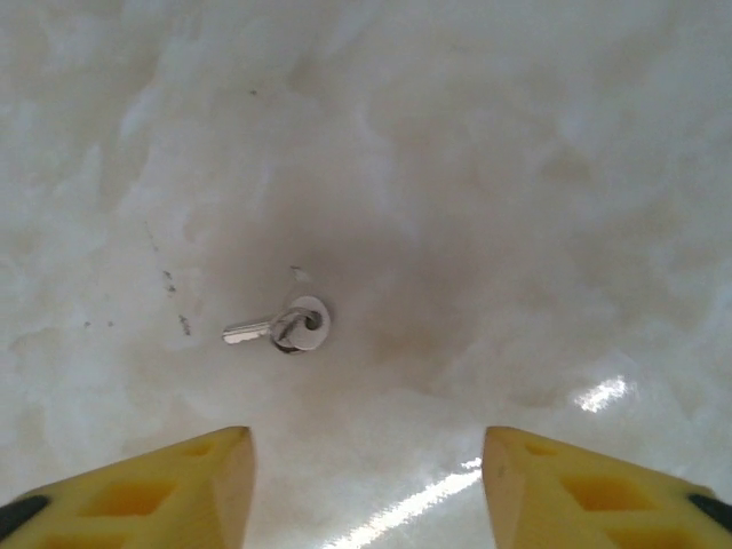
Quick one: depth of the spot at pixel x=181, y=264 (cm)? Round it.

About 14 centimeters from the camera.

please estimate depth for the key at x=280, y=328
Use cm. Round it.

14 centimeters or so.

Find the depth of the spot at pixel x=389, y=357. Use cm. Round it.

13 centimeters from the camera.

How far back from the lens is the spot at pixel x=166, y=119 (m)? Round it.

Roughly 0.14 meters.

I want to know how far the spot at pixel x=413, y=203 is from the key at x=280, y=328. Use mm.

Estimated: 54 millimeters.

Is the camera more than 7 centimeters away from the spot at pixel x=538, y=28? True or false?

True.

